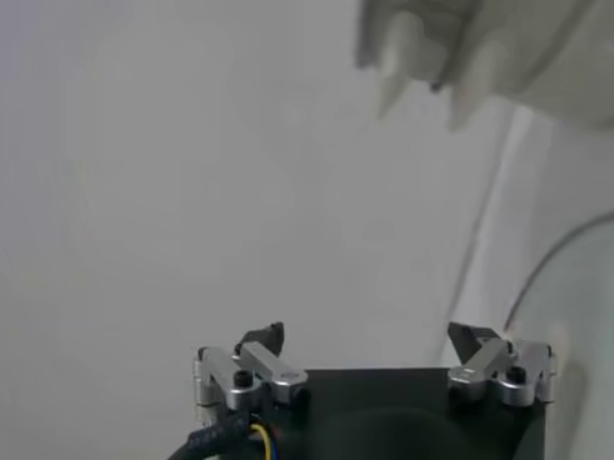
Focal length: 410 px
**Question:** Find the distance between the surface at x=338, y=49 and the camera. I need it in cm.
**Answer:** 63 cm

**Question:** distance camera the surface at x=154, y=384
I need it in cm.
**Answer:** 68 cm

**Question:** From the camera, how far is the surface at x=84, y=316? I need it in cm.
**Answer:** 69 cm

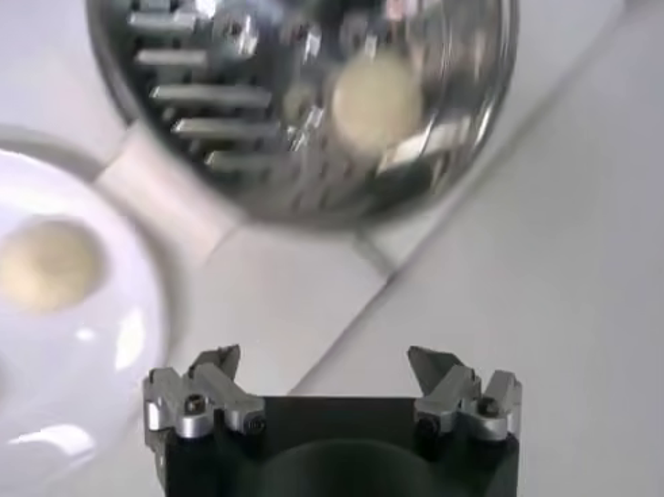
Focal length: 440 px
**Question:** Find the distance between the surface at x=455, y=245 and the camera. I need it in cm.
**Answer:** 55 cm

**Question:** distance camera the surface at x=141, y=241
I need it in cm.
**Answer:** 43 cm

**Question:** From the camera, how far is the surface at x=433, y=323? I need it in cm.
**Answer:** 54 cm

